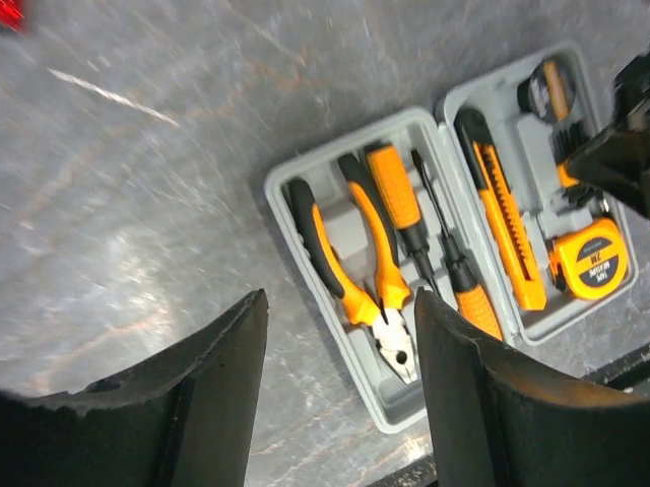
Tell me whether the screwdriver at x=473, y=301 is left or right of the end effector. right
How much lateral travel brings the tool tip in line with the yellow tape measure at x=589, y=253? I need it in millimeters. 189 millimeters right
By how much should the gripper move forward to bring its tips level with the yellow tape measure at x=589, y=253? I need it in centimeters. 12.8 centimeters
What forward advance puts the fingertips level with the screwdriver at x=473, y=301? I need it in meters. 0.087 meters
